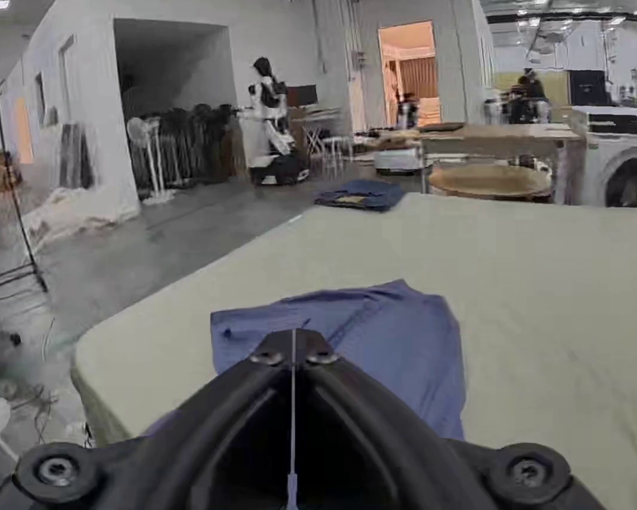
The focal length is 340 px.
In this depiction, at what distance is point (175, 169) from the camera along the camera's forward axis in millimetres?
4359

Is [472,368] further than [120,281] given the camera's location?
No

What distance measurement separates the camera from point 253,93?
3.48 metres

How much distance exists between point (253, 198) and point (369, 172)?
1.60 m

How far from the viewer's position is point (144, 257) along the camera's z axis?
2279mm

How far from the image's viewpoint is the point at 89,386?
42.8 centimetres

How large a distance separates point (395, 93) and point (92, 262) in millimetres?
6111

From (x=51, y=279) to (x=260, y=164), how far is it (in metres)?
2.56

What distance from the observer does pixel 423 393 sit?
40.3cm

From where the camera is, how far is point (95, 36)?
2709 millimetres

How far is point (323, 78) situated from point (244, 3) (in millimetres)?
2100

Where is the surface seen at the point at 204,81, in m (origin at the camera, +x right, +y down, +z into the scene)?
(-1.835, -2.764, 4.733)

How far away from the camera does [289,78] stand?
5.33m

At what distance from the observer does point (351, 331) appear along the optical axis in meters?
0.53

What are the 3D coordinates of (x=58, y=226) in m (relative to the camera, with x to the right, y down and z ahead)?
(-2.499, -0.157, 2.639)

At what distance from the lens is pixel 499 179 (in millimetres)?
1793

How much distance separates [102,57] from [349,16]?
4.54 m

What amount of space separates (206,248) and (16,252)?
202.3 cm

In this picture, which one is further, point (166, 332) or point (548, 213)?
point (548, 213)

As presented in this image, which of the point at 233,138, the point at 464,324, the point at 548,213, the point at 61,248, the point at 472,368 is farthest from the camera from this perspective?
the point at 233,138

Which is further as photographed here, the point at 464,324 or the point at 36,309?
the point at 36,309

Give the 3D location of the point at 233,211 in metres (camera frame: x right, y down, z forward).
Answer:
(-0.820, -0.403, 3.174)

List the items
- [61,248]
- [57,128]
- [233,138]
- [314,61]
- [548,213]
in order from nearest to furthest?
[548,213]
[61,248]
[57,128]
[233,138]
[314,61]
